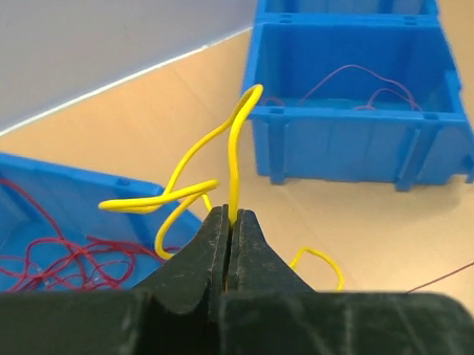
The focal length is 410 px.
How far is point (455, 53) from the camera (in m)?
0.57
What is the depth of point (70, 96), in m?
0.56
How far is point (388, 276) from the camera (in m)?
0.39
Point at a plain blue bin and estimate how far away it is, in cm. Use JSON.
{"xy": [318, 138], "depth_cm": 39.6}
